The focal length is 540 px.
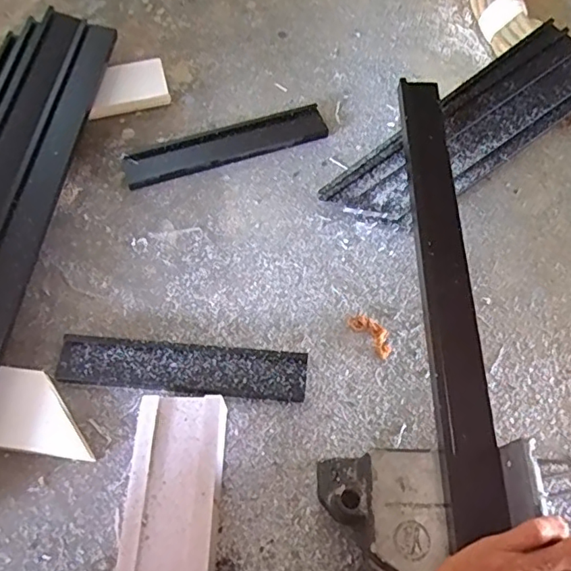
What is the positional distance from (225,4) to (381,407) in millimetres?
628

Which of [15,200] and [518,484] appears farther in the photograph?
[15,200]

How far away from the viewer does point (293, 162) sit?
68.1 cm

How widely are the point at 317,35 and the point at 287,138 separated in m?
0.200

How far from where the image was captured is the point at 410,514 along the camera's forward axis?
427mm

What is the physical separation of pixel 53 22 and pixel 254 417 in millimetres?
561

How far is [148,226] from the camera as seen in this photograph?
641 mm

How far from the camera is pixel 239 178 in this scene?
2.209 ft

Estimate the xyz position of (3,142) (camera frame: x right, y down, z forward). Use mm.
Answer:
(-315, -161, 613)

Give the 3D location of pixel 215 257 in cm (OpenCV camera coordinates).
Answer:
(-8.0, -3.2, 62.3)

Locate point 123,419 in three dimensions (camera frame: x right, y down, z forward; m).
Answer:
(-0.158, 0.131, 0.536)

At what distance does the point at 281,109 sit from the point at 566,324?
1.420ft

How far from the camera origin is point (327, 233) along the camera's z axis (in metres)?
0.635

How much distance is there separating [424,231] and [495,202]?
17.7 cm

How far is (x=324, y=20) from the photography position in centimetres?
79.4

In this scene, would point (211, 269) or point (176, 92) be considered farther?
point (176, 92)

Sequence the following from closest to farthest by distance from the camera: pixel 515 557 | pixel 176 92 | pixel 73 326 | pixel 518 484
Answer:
pixel 515 557 < pixel 518 484 < pixel 73 326 < pixel 176 92

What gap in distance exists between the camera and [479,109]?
25.25 inches

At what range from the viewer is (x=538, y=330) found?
577 mm

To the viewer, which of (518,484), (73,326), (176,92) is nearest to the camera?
(518,484)

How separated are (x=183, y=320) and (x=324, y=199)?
21.3cm

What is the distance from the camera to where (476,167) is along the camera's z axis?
630 millimetres

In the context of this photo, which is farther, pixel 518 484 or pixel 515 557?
pixel 518 484
